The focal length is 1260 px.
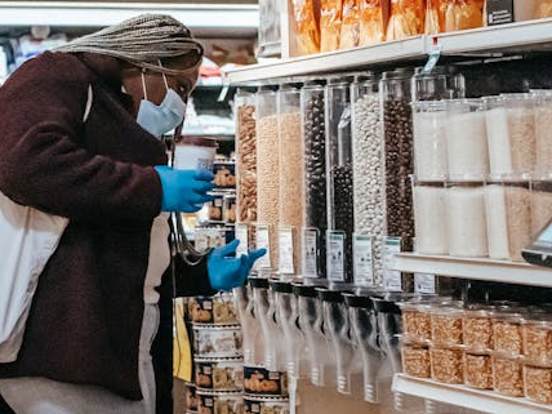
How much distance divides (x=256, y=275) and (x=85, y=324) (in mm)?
939

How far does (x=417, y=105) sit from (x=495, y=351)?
568mm

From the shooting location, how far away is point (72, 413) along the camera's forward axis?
2.64 metres

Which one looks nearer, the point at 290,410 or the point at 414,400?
the point at 414,400

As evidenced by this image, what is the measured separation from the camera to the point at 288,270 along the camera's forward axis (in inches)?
132

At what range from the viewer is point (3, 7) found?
6068mm

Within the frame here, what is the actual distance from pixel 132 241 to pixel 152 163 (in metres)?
0.23

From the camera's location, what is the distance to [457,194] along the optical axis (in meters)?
2.56

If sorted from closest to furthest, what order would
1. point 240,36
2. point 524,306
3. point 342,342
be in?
point 524,306, point 342,342, point 240,36

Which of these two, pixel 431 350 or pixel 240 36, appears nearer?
pixel 431 350

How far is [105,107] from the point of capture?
278cm

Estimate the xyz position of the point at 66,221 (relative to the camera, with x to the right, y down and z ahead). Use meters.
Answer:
(-0.45, 0.03, 2.68)

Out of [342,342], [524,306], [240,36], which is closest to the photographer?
[524,306]

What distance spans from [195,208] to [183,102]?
0.95 ft

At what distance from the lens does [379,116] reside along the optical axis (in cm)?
303

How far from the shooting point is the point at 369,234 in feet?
10.0

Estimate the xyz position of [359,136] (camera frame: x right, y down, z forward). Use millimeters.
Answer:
(205, -174, 3128)

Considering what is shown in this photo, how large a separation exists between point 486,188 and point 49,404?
39.6 inches

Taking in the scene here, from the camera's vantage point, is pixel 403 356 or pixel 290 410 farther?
pixel 290 410

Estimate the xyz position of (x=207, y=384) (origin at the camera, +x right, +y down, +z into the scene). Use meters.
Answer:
(-0.25, 0.64, 4.48)

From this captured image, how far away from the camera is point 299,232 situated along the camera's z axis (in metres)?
3.32

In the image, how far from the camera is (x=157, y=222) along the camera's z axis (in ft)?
9.58

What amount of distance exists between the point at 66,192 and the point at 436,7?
1.00m
